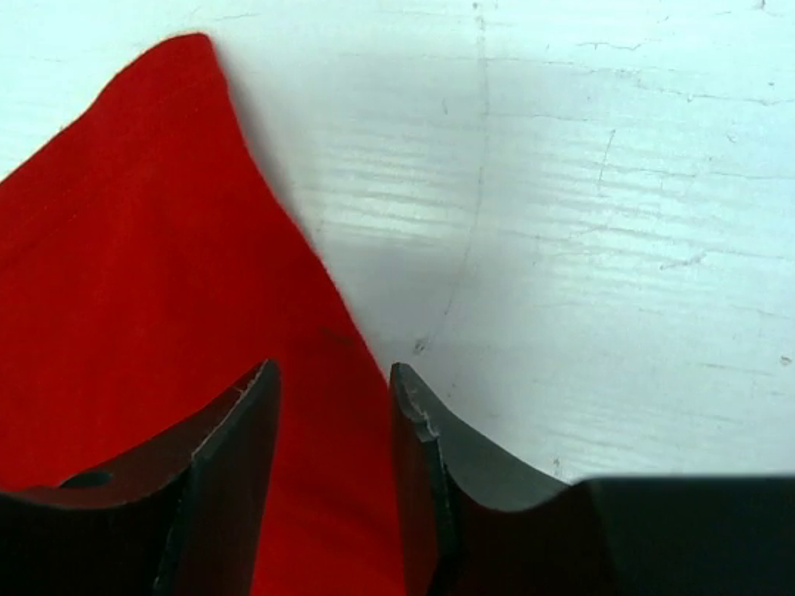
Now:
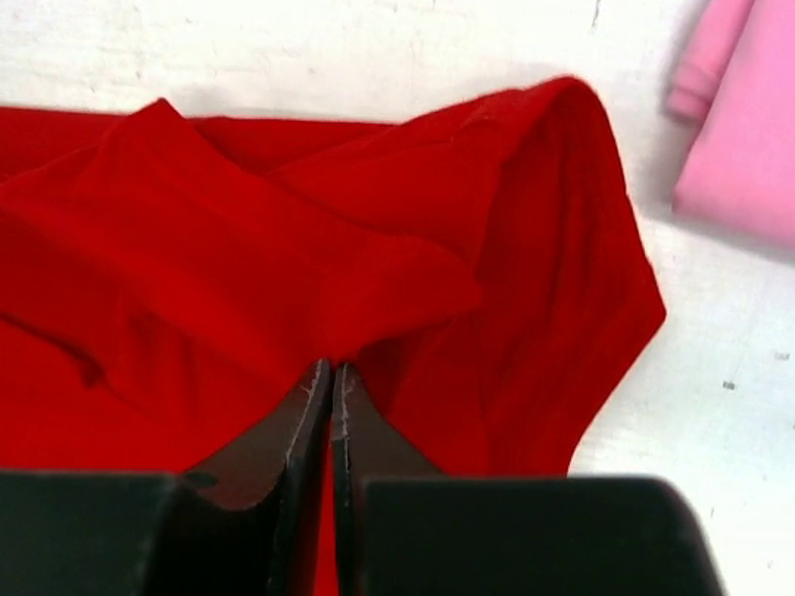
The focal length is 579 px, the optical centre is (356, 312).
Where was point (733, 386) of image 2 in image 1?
out of view
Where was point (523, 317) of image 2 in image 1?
out of view
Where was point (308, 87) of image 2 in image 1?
out of view
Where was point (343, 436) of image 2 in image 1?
on the gripper
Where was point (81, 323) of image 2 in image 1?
out of view
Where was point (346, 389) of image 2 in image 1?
on the gripper
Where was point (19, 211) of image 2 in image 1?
out of view
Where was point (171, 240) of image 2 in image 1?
out of view
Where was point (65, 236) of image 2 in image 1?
out of view
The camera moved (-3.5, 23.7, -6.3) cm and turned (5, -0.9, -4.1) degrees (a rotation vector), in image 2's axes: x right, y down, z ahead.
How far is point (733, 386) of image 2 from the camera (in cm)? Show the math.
Same point in image 1: out of view, so can't triangulate
Estimated depth ≈ 22.4 cm
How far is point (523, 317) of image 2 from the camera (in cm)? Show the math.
Same point in image 1: out of view, so can't triangulate
Estimated depth ≈ 22.9 cm
